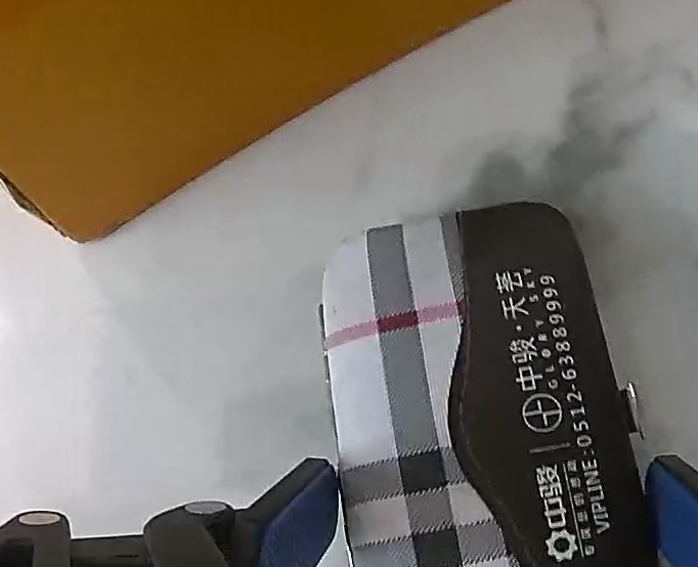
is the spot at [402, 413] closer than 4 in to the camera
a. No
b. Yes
a.
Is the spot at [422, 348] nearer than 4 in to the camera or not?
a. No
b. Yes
a.
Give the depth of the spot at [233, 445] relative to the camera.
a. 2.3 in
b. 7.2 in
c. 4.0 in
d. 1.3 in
b.
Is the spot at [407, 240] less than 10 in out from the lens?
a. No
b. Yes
b.
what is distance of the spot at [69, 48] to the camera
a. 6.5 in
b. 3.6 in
a.
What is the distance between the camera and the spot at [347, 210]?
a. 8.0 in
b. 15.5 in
a.
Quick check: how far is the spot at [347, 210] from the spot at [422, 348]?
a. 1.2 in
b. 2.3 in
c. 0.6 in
b.
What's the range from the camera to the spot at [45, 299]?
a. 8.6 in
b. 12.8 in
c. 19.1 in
a.
